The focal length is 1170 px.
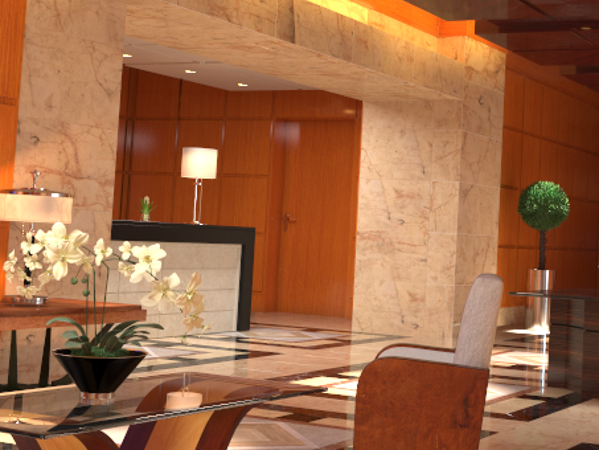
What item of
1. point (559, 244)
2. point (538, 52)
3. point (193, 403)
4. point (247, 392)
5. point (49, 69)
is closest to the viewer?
point (193, 403)

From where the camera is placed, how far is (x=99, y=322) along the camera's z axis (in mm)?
7263

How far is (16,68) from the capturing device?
778cm

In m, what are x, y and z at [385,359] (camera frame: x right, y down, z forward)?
(0.37, 0.57, 5.07)

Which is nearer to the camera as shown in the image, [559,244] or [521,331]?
[521,331]

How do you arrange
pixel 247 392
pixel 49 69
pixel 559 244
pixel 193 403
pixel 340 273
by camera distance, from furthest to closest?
1. pixel 559 244
2. pixel 340 273
3. pixel 49 69
4. pixel 247 392
5. pixel 193 403

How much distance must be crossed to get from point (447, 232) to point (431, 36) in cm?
228

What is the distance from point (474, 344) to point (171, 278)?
1.46 metres

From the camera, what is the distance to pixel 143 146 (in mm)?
17392

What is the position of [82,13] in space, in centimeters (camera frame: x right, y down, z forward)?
(-152, -149, 835)

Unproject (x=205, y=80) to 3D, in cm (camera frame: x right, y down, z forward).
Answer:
(-116, -180, 1458)

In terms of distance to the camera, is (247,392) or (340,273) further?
(340,273)

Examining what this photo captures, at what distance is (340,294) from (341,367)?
19.9 feet

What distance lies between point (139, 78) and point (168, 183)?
1660 millimetres

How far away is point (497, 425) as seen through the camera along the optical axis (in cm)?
718

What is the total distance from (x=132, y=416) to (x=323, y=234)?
1233 centimetres

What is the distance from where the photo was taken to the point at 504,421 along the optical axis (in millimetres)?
7343

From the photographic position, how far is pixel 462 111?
13415mm

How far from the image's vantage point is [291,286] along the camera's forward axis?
16447 mm

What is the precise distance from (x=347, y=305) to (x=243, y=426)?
8.86m

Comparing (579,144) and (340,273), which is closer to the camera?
(340,273)

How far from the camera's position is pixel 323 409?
757cm

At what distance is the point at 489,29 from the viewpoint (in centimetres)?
1201
